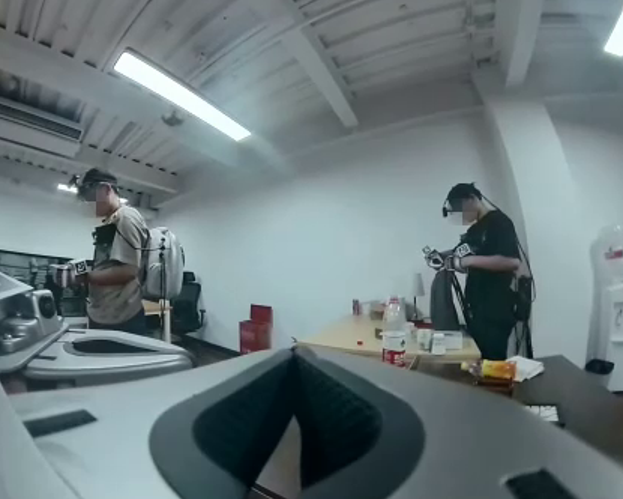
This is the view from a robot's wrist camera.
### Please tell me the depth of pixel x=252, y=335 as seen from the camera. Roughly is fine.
2.29 meters

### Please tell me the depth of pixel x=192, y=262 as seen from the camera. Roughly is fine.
3.09 meters

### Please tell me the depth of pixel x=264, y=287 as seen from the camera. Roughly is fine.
2.49 meters

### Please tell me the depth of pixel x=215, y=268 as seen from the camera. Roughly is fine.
2.86 meters

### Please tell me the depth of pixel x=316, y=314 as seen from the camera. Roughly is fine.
2.21 meters

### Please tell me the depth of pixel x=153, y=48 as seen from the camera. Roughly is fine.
1.09 meters

